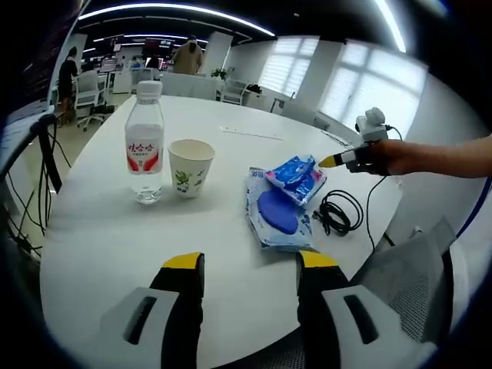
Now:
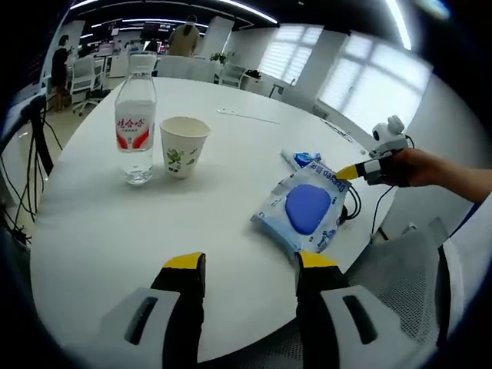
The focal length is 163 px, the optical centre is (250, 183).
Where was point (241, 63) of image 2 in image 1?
[241, 78]
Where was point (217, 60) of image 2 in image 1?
[218, 76]
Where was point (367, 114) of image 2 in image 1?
hidden
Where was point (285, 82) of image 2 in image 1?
[286, 95]
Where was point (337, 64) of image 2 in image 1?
[334, 74]
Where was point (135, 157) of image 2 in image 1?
[145, 178]
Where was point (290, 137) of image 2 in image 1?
[292, 153]
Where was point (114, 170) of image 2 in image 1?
[124, 189]
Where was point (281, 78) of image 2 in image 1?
[282, 91]
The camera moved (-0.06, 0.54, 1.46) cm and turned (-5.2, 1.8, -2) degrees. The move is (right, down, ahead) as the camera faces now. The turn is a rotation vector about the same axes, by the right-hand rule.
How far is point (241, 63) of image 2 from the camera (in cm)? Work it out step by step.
Match in image 1: (241, 78)
Lens distortion: too large to triangulate
Depth by eye ≈ 441.5 cm
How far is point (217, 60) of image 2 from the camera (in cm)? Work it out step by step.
Match in image 1: (218, 76)
Lens distortion: too large to triangulate
Depth by eye ≈ 271.4 cm
